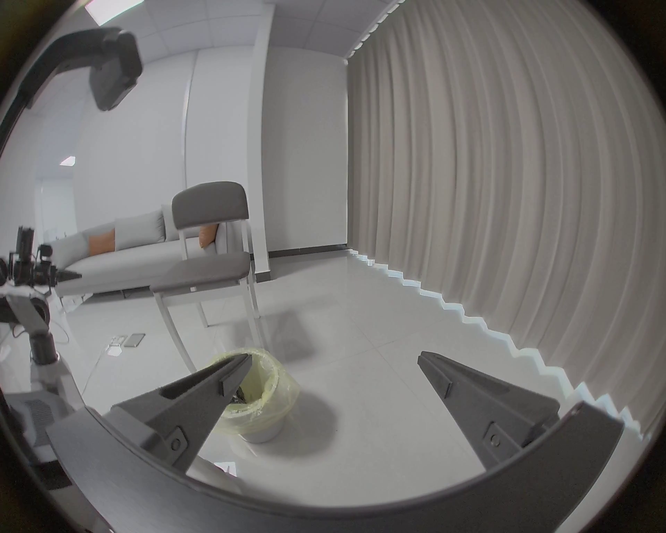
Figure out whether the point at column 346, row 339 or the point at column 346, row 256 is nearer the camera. Of the point at column 346, row 339 and the point at column 346, row 256, the one nearer the lens is the point at column 346, row 339.
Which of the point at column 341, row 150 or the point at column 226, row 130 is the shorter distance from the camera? Checking the point at column 341, row 150 against the point at column 226, row 130, the one with less depth is the point at column 226, row 130.
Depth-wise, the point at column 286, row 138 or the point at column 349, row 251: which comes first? Weighing the point at column 286, row 138 against the point at column 349, row 251 for camera distance, the nearer is the point at column 286, row 138.
